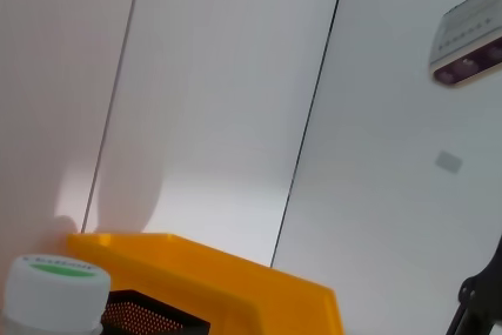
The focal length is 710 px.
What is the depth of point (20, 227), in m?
0.554
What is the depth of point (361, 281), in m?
0.935
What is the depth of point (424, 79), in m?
0.912
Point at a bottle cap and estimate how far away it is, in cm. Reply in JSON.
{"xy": [57, 293], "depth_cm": 22.0}
